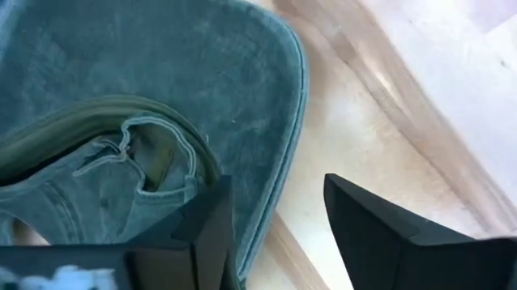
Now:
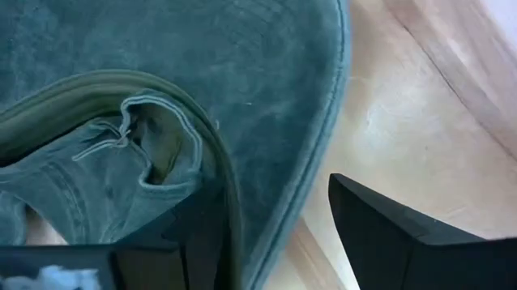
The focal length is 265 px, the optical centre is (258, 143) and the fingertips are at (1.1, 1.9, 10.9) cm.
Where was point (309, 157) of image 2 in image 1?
[282, 160]
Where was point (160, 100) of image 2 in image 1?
[159, 120]
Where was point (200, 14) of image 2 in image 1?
[189, 49]
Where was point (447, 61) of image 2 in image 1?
[376, 87]
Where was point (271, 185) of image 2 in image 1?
[255, 183]
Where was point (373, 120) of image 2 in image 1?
[326, 130]
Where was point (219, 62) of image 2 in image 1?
[206, 88]
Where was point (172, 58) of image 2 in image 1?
[166, 85]
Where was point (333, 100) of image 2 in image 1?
[298, 118]
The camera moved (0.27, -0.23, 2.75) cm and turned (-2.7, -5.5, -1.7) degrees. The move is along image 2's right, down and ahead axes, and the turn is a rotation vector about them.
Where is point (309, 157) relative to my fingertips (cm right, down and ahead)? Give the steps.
Same point in image 1: (282, 160)
Lens distortion: small
Corrected for the turn = (282, 160) rotated by (2.7, 5.5, 1.7) degrees = (308, 149)
Shift in y = 149 - 157 = -8 px, too small to triangulate
Depth: about 11.4 cm
Right of the camera = (x - centre x) * depth / focal length = (309 - 258) * 11.4 / 265 = 2.2 cm
Down from the camera = (y - centre y) * depth / focal length = (157 - 143) * 11.4 / 265 = 0.6 cm
From the fingertips = (right, down, depth) - fingertips = (2.2, 0.6, 11.4) - (1.1, 1.9, 10.9) = (1.1, -1.3, 0.5) cm
Would closing now pinch that exact spot? maybe
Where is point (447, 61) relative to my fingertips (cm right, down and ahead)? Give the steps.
Same point in image 1: (376, 87)
Lens distortion: small
Corrected for the turn = (376, 87) rotated by (2.7, 5.5, 1.7) degrees = (411, 75)
Shift in x = 411 - 447 = -36 px
Pixels from centre = 411 - 258 = 153 px
Depth = (focal length * move right - pixels from centre * move ahead) / shift = (265 * 0.27 - 153 * 2.75) / (-36) = (71.55 - 420.75) / (-36) = -349.2 / (-36) = 9.7 cm
Right of the camera = (x - centre x) * depth / focal length = (447 - 258) * 9.7 / 265 = 6.9 cm
Down from the camera = (y - centre y) * depth / focal length = (61 - 143) * 9.7 / 265 = -3.0 cm
From the fingertips = (right, down, depth) - fingertips = (6.9, -3.0, 9.7) - (1.1, 1.9, 10.9) = (5.8, -4.9, -1.2) cm
Would closing now pinch that exact spot? no
